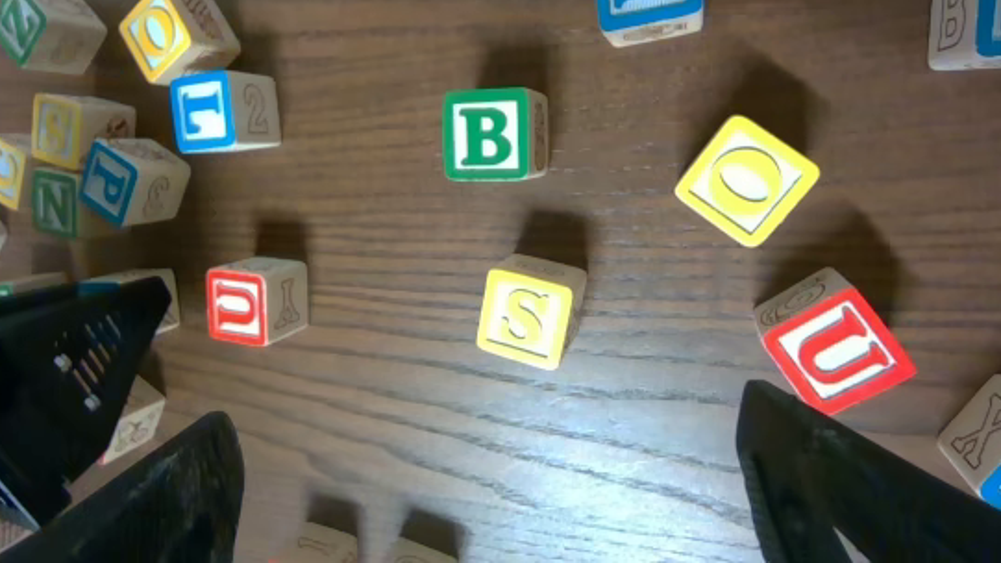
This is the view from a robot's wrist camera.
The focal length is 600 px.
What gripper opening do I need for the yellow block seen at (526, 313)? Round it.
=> Roughly 3 cm.
